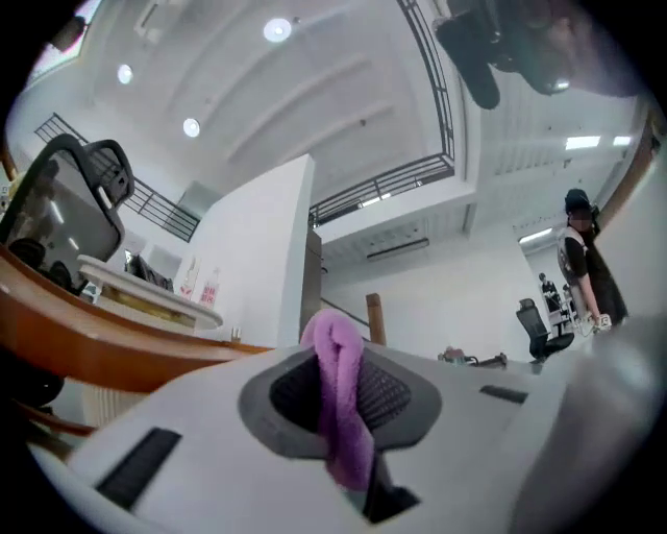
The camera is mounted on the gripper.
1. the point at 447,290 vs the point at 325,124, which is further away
The point at 325,124 is the more distant one.
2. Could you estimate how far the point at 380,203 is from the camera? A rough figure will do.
Roughly 2.2 meters from the viewpoint.
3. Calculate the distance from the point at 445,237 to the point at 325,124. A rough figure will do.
3.9 meters
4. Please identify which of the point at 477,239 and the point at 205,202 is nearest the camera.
That's the point at 477,239.
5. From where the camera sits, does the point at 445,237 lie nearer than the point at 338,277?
Yes
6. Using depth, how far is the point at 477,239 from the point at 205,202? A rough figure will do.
6.6 meters
